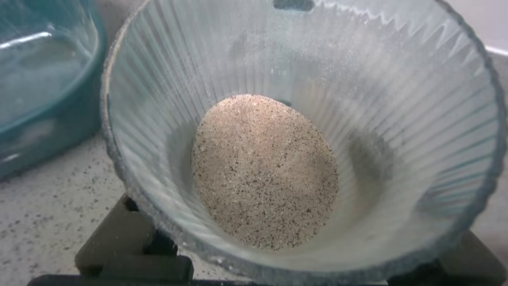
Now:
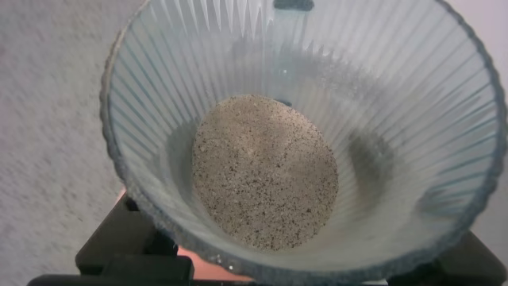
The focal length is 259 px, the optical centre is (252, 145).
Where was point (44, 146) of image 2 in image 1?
hidden
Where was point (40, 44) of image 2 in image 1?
hidden
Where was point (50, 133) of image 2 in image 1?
hidden
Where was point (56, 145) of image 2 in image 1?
hidden
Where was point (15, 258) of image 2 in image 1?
out of view
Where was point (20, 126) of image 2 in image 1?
hidden
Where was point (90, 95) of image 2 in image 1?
hidden
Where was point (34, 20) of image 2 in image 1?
hidden
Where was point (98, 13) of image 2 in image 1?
hidden
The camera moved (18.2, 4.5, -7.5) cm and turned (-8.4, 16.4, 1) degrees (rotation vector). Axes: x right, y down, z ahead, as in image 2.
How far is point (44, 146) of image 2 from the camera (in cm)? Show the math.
Match in image 1: hidden, so can't triangulate
Estimated depth ≈ 28.1 cm
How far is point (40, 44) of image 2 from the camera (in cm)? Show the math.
Match in image 1: hidden, so can't triangulate
Estimated depth ≈ 31.2 cm
